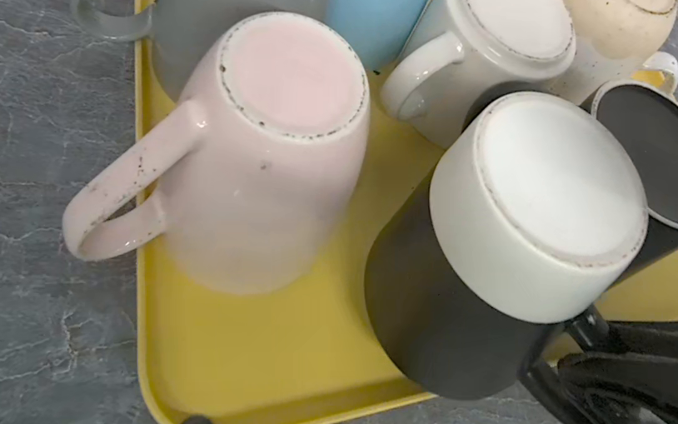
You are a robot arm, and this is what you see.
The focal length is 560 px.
(1) What distance separates the surface at (620, 106) from the camera? Give it in metres. Answer in a sentence.
Solution: It's 0.246 metres away.
(2) How far does the surface at (23, 22) lie from the point of view of this shot? Give it in metres. Tell me briefly.
Solution: Around 0.292 metres.
(3) How far off is the surface at (568, 386) from whoever took this picture? Give it in metres. Tell me briefly.
Solution: Somewhere near 0.207 metres.
(4) Which would the camera see as farther away: the surface at (489, 123) or the surface at (360, 343)? Answer in a sentence.
Solution: That would be the surface at (360, 343).
(5) What's the additional depth of the surface at (261, 248) compared with the surface at (610, 245)? Give it in metres. Tell me briefly.
Solution: Something like 0.051 metres.
(6) I'm wondering how far the surface at (610, 245) is from the surface at (620, 106). Give it in metres. Tell me briefly.
Solution: Just about 0.102 metres.
